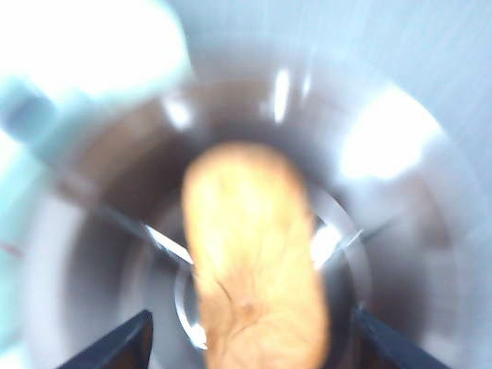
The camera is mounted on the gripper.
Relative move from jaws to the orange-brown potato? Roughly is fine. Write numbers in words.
Right one millimetre, then up seven millimetres, then forward twenty millimetres.

